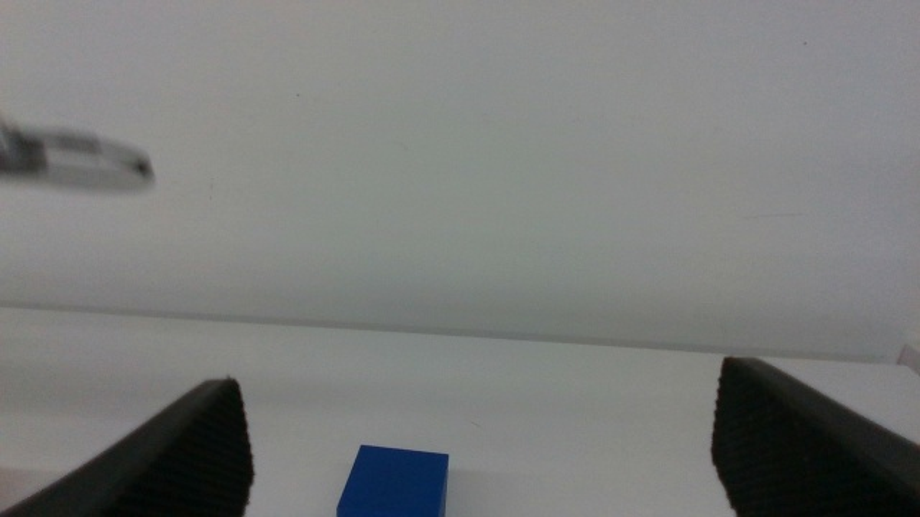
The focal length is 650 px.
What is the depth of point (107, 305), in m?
0.653
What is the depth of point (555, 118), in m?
0.582
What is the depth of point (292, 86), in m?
0.573
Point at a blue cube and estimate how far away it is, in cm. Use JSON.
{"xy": [394, 481], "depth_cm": 37.1}
